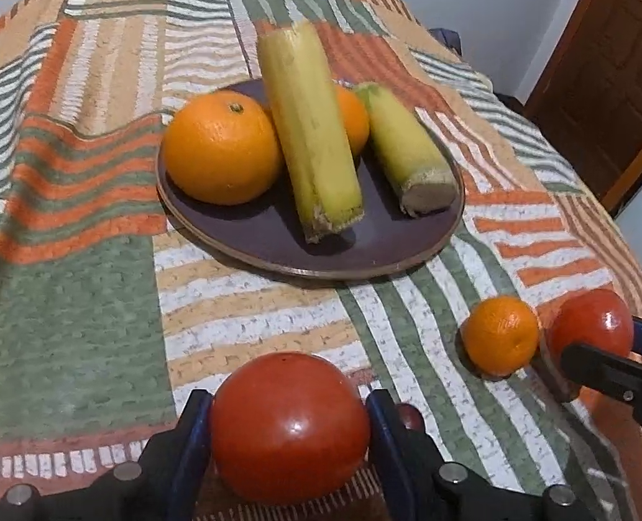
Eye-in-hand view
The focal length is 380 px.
Query: Point (380, 348) — depth?
Result: 0.165 m
Query: The striped bedspread at pixel (56, 336): more than 0.06 m from the lens or not?
Result: yes
Query: How far is it from the red tomato at pixel (290, 426) over to the striped bedspread at pixel (56, 336)?
Result: 0.124 m
Query: In this image, which is closer: point (300, 208) or the red tomato at pixel (290, 426)?
Result: the red tomato at pixel (290, 426)
Query: Tell me the distance from the viewpoint to point (0, 237).
Result: 0.151 m
Query: Depth of point (249, 279) from the viewer?
Result: 0.178 m
Query: Point (260, 175) is how far from the camera?
Result: 0.188 m
Query: Check which of point (592, 180) and point (455, 308) is farther from the camera.
Result: point (592, 180)
